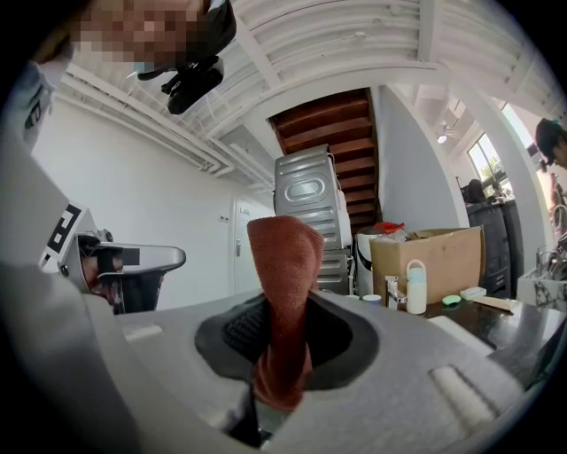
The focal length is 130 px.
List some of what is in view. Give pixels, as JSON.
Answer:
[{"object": "tabletop", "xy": [504, 319]}]

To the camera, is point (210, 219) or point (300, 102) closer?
point (300, 102)

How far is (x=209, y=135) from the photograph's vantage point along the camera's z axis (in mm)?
1394

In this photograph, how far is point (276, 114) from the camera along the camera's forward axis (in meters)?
1.557

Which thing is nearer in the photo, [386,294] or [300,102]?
[386,294]

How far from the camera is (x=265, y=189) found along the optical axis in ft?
10.353

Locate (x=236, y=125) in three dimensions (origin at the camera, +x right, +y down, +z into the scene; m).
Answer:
(-0.646, -1.238, 1.419)

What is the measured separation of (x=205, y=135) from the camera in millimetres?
1567

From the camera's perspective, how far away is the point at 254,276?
9.500 feet

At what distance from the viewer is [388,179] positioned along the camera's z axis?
1.630 metres

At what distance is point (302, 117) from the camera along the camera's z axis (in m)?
1.394

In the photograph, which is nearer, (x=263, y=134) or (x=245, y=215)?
(x=263, y=134)

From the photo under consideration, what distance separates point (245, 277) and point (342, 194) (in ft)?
8.148

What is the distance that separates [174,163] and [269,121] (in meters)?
1.522

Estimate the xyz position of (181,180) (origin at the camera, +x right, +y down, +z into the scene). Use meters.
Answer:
(-1.599, -0.643, 1.663)

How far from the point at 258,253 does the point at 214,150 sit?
220.2 centimetres

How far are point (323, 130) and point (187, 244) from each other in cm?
244.5

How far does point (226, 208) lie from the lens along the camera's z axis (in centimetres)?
244.8
